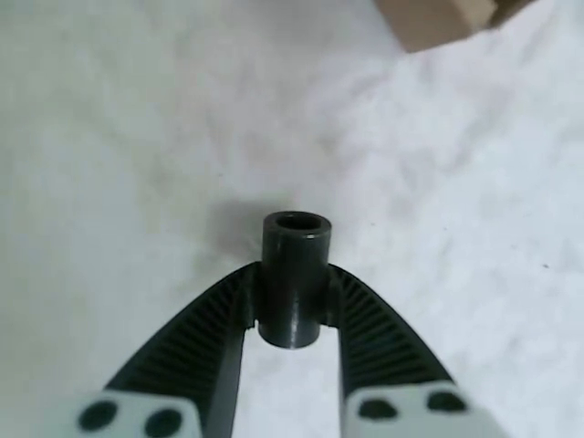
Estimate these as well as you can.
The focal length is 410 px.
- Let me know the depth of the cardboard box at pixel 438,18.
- From where the picture was taken, the cardboard box at pixel 438,18 is about 0.087 m away.
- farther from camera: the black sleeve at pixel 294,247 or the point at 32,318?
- Ranking the black sleeve at pixel 294,247 and the point at 32,318 by depth, the farther comes out as the point at 32,318.
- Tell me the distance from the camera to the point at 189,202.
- The picture puts the point at 189,202 at a depth of 0.124 m.
